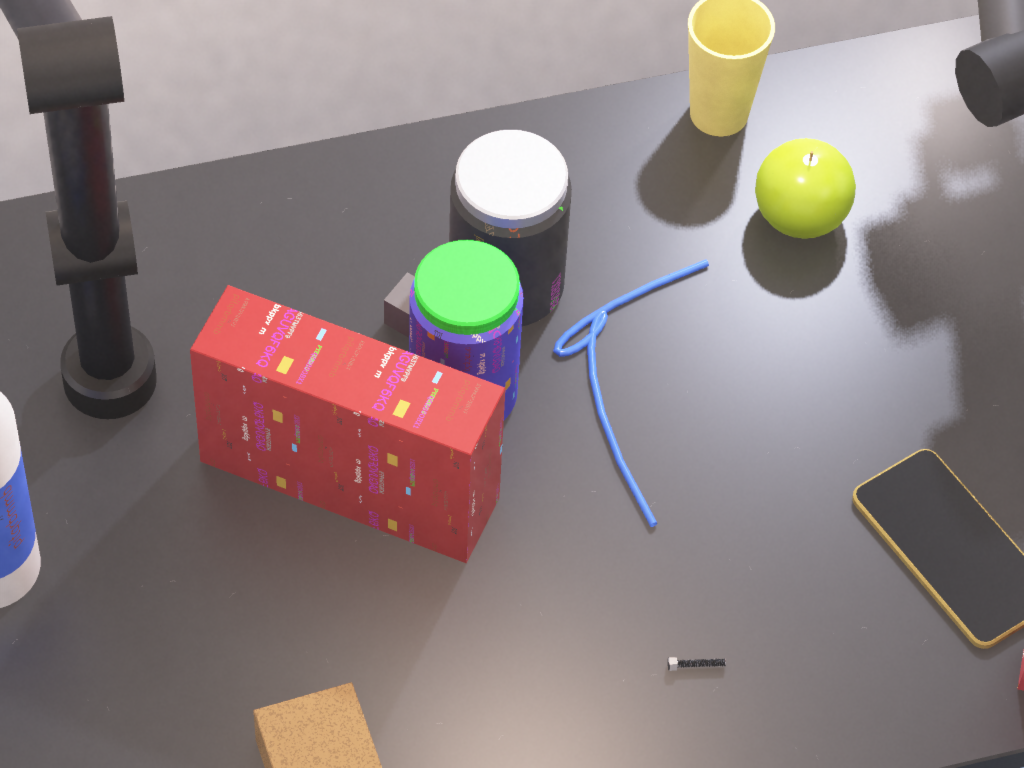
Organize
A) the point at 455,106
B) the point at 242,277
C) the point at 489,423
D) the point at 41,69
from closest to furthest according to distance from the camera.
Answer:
the point at 41,69, the point at 489,423, the point at 242,277, the point at 455,106

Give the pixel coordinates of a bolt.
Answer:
(694,663)

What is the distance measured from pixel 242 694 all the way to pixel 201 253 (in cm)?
38.7

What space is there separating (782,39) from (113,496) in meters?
1.026

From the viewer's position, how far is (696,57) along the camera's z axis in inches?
96.89

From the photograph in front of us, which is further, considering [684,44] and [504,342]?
[684,44]

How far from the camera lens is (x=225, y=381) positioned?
224.2 cm

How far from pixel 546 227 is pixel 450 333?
0.123 m

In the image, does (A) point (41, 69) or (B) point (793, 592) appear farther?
(B) point (793, 592)

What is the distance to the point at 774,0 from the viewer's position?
3031mm

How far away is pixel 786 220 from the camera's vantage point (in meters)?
2.440

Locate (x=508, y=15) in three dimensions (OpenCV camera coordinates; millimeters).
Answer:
(-3, -342, 2944)

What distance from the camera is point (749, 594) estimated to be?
2304 millimetres

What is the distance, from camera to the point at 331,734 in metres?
2.178

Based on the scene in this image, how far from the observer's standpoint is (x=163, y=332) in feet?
7.919

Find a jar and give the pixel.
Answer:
(516,210)

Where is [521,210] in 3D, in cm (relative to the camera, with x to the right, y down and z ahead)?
(0.7, -12.6, 231.1)

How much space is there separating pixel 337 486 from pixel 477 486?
0.372 feet

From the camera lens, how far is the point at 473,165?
233.2cm
